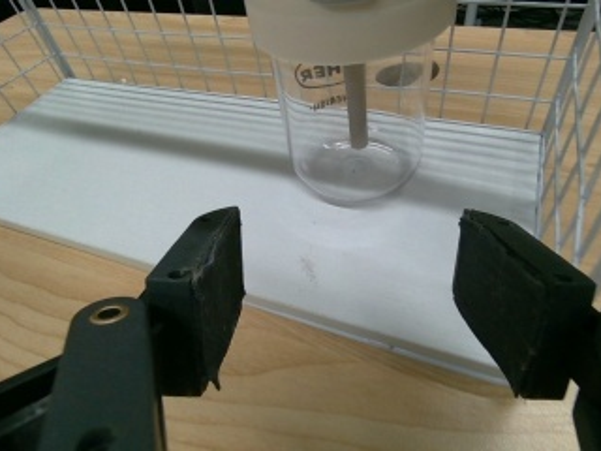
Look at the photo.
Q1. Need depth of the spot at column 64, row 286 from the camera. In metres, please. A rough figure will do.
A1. Around 0.23 metres.

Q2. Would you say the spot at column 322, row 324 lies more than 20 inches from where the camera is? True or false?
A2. false

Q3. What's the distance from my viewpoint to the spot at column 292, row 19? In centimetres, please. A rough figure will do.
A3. Its depth is about 14 centimetres.

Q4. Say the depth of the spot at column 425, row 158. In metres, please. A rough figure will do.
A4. 0.23 metres from the camera.

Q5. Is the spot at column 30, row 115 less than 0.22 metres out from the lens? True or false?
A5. false

